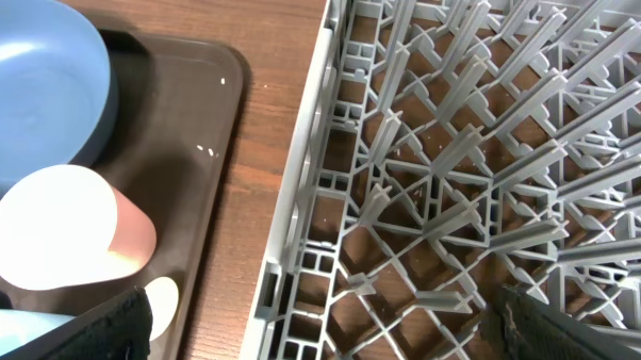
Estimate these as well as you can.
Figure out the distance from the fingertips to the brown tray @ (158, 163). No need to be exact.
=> 26 centimeters
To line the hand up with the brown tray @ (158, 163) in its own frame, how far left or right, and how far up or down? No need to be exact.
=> left by 14 centimeters and down by 4 centimeters
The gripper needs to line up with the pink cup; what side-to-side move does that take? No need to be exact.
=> left by 14 centimeters
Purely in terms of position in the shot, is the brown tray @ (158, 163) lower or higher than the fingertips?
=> higher
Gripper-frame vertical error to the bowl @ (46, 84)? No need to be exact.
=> up by 3 centimeters
